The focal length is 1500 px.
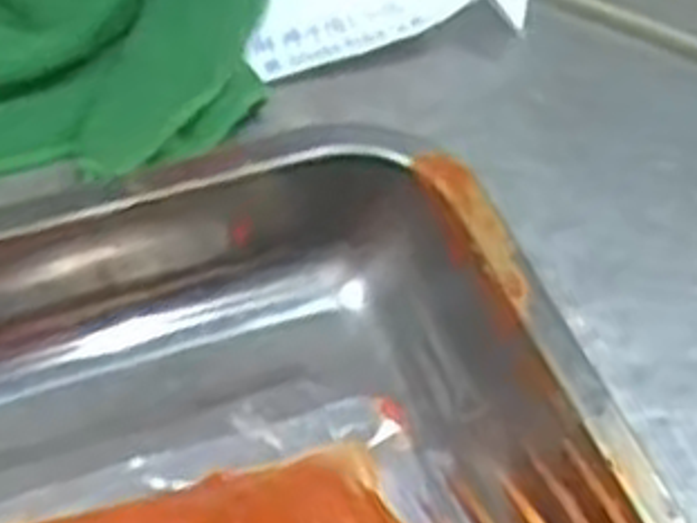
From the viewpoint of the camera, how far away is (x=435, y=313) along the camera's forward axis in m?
0.428

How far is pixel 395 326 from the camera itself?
0.442m

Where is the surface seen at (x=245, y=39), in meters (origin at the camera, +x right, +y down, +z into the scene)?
(-0.036, -0.077, 0.515)

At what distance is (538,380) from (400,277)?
0.196 ft

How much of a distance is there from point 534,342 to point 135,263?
121 millimetres

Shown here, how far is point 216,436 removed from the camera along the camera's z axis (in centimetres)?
42.1

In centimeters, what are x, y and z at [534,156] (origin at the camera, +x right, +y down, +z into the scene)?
(6.3, -3.6, 51.7)

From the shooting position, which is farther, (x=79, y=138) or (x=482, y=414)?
(x=79, y=138)

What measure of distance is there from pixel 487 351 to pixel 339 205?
7.2cm

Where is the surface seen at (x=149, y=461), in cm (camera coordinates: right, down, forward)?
(-5.4, 5.4, 40.3)

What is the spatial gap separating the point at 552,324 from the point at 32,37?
0.202m

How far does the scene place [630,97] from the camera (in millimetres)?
542

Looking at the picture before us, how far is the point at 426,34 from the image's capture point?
0.539 m

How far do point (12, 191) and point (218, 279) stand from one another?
73 millimetres

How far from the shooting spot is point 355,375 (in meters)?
0.438

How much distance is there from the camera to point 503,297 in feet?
1.358

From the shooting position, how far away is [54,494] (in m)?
0.402

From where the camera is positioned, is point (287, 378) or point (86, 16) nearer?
point (287, 378)

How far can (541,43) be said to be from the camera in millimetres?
547

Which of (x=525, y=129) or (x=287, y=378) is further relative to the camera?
(x=525, y=129)

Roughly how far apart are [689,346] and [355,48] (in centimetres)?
15.6
